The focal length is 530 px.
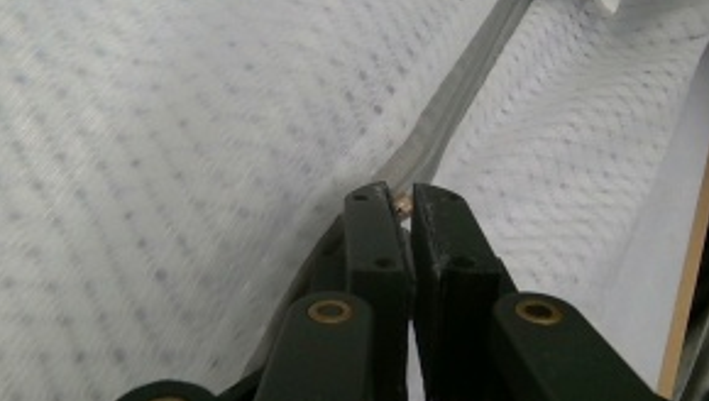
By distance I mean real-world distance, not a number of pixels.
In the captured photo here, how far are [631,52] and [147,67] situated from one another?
171mm

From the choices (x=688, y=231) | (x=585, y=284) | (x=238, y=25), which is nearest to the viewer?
(x=238, y=25)

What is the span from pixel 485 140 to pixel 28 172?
0.413ft

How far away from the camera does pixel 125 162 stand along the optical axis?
0.111 metres

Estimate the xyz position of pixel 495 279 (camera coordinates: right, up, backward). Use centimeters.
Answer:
(2.0, -1.2, -7.7)

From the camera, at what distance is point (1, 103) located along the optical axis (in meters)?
0.101

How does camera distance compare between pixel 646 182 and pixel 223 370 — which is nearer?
pixel 223 370

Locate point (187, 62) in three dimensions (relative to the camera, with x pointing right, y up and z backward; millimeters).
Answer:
(-39, 32, -124)

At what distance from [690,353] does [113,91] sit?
0.980 feet

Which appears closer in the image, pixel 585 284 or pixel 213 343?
pixel 213 343

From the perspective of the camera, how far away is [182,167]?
4.58 inches

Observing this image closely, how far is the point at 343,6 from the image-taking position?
0.499ft

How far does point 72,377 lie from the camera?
96mm

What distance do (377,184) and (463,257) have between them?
0.037m

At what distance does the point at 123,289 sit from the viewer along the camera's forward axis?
10.5 centimetres

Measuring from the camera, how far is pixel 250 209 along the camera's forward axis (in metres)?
0.118

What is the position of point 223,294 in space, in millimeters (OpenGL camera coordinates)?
(-27, -19, -108)

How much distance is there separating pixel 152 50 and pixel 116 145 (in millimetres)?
25

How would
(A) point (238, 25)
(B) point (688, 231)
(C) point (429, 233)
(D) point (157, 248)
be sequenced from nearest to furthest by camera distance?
(C) point (429, 233)
(D) point (157, 248)
(A) point (238, 25)
(B) point (688, 231)

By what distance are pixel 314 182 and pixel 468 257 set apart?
0.167ft

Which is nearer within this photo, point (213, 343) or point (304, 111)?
point (213, 343)

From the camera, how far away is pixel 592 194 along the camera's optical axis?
0.174 meters

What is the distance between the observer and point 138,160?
112 millimetres
